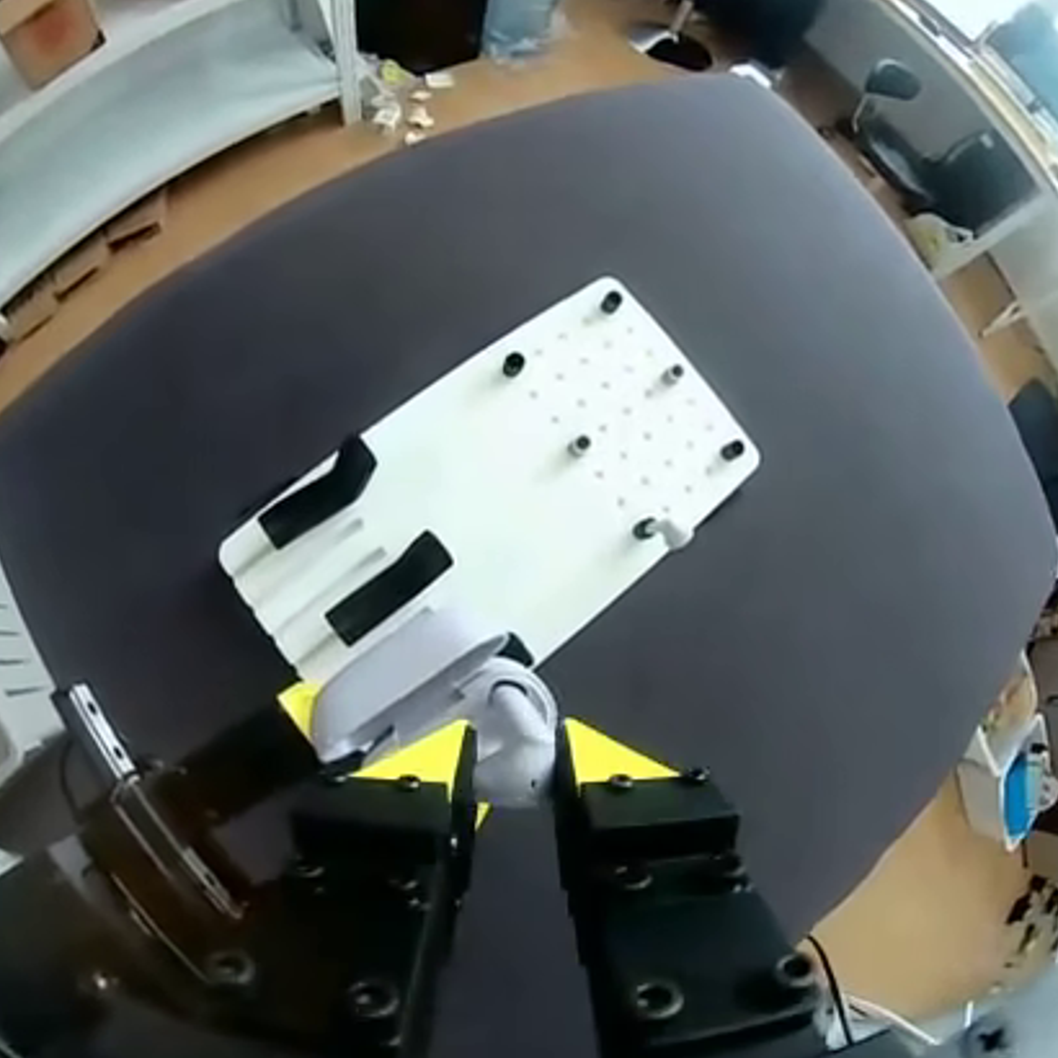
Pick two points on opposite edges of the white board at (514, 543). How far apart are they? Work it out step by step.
Real span ≈ 15.8 cm
Edge pixels: (408, 402), (579, 628)
Apparent span = √((579 − 408)² + (628 − 402)²) = 283 px
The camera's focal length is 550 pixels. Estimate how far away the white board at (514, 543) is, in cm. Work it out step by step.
Distance from the camera = focal length × real span / apparent span = 550 × 15.8 / 283 = 30.7 cm
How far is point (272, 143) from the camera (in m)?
1.059
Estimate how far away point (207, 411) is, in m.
0.277
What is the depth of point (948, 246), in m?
1.288
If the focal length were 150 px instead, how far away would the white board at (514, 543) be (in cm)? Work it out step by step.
Distance from the camera = focal length × real span / apparent span = 150 × 15.8 / 283 = 8.4 cm
